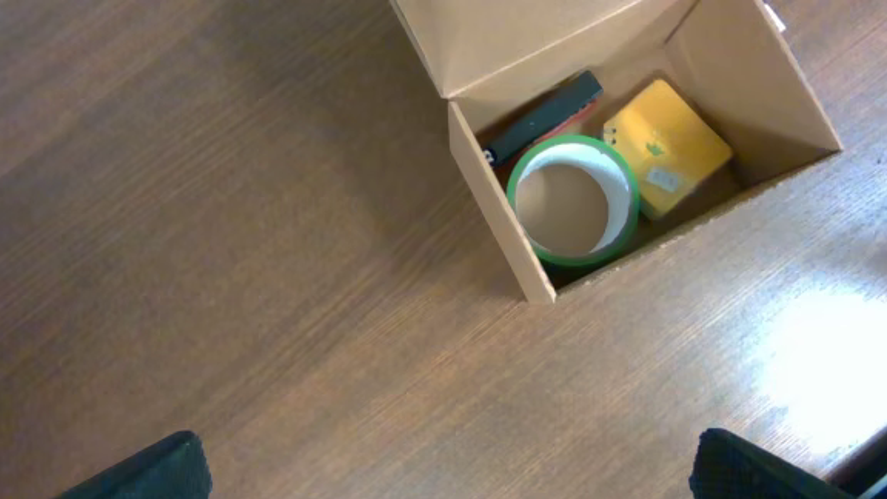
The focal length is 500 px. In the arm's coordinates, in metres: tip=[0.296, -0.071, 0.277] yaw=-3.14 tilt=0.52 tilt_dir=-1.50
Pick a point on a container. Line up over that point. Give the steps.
Container: at (756, 77)
Spot straight below the gripper: (469, 346)
Gap right in the picture ≈ 0.178 m
Gap up in the picture ≈ 0.176 m
Picture right, in the arm's axes = (cos(yaw), sin(yaw)) = (cos(-3.14), sin(-3.14)) = (-1.000, -0.002)
Picture up, in the arm's axes = (-sin(yaw), cos(yaw)) = (0.002, -1.000)
Move = gap right × picture right + gap up × picture up = 0.178 × (-1.000, -0.002) + 0.176 × (0.002, -1.000) = (-0.178, -0.176) m
Target = tip + move = (0.296, -0.071) + (-0.178, -0.176) = (0.118, -0.247) m
Length of the move = √((-0.178)² + (-0.176)²) = 0.250 m
Already lined up (within 0.02 m)? 0.250 ≥ 0.02, so no
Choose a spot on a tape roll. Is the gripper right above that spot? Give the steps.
Tape roll: at (575, 200)
Spot straight below the gripper: (469, 346)
Gap right in the picture ≈ 0.080 m
Gap up in the picture ≈ 0.114 m
Picture right, in the arm's axes = (cos(yaw), sin(yaw)) = (cos(-3.14), sin(-3.14)) = (-1.000, -0.002)
Picture up, in the arm's axes = (-sin(yaw), cos(yaw)) = (0.002, -1.000)
Move = gap right × picture right + gap up × picture up = 0.080 × (-1.000, -0.002) + 0.114 × (0.002, -1.000) = (-0.080, -0.114) m
Target = tip + move = (0.296, -0.071) + (-0.080, -0.114) = (0.216, -0.185) m
Length of the move = √((-0.080)² + (-0.114)²) = 0.139 m
Lined up (within 0.02 m)? 0.139 ≥ 0.02, so no
